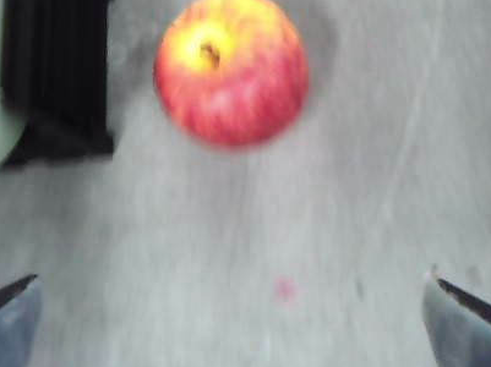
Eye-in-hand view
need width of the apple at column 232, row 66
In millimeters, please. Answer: 72
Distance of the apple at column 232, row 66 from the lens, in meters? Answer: 0.250
